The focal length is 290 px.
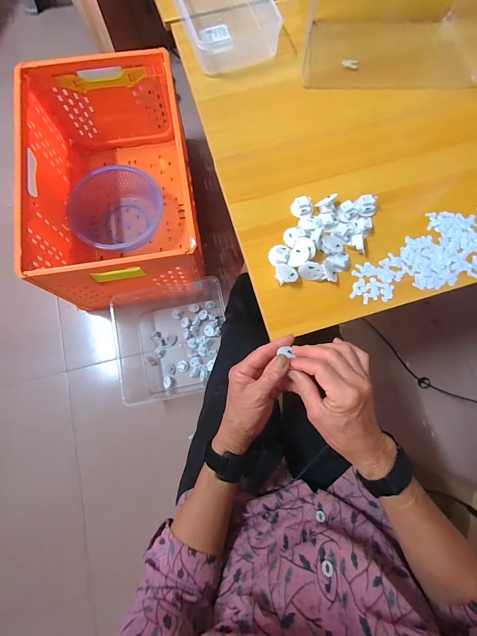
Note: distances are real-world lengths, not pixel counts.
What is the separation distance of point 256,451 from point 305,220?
0.33m

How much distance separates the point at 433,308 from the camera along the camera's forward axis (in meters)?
0.93

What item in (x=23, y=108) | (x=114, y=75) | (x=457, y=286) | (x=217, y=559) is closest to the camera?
(x=217, y=559)

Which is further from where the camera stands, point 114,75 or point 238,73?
point 114,75

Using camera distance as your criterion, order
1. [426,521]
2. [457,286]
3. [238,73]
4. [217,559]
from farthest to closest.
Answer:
[238,73]
[457,286]
[217,559]
[426,521]

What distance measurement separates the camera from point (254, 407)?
345 millimetres

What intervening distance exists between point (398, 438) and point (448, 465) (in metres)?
0.13

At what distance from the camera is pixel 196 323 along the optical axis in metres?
0.90

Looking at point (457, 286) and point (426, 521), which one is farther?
point (457, 286)

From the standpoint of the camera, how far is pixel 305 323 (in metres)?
0.40

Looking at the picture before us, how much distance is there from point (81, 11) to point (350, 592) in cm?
166.3

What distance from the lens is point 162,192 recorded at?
1.00 metres

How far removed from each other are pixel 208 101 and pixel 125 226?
599mm

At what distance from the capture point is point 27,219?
67.5cm

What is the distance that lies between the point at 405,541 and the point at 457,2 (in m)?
0.82

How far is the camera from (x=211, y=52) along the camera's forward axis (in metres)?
0.49

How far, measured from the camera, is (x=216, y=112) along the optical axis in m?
0.47

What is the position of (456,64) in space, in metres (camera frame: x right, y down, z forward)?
(0.367, -0.427, 0.484)

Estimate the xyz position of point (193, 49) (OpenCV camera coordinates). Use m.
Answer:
(-0.076, -0.456, 0.489)

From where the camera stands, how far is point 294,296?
40.6 cm

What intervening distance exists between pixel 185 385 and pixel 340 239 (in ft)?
2.12

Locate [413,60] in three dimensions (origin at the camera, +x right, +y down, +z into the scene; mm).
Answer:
(298, -439, 490)

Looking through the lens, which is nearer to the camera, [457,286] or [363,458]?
[363,458]
